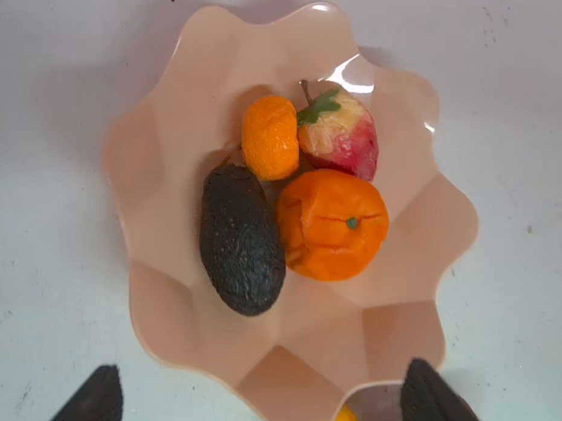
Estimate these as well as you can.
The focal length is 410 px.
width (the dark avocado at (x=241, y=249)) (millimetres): 48
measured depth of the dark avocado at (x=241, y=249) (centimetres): 24
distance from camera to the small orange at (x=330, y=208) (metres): 0.25
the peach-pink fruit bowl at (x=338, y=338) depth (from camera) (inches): 11
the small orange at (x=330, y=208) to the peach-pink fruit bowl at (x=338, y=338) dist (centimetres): 9
